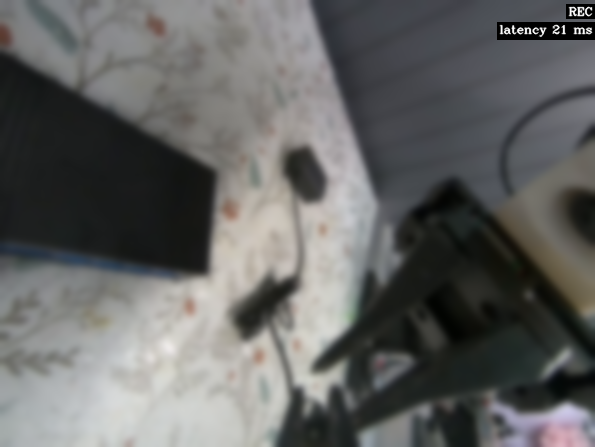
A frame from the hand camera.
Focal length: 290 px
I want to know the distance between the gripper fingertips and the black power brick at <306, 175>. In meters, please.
0.250 m
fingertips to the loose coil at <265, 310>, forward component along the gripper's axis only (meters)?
0.134 m
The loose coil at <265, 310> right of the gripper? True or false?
false
